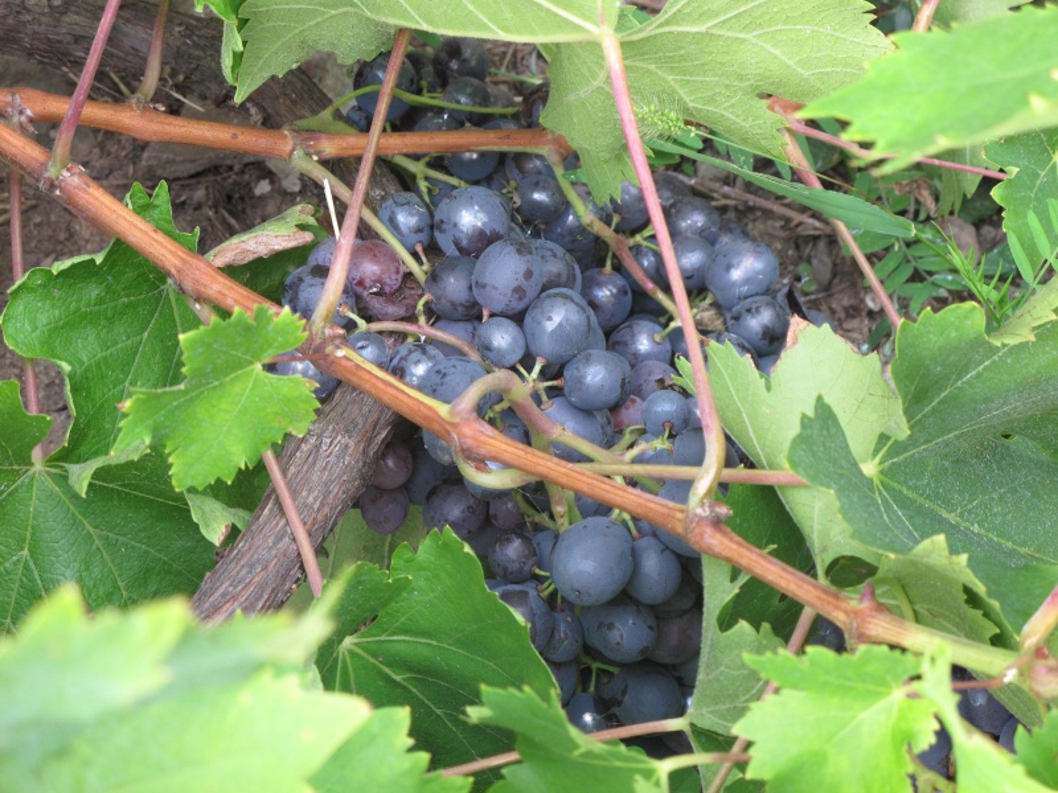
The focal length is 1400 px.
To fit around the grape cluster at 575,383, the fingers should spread 9 centimetres.
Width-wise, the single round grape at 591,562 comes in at 2 centimetres.
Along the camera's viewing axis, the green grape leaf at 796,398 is 28 centimetres out.
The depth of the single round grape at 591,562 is 29 centimetres.
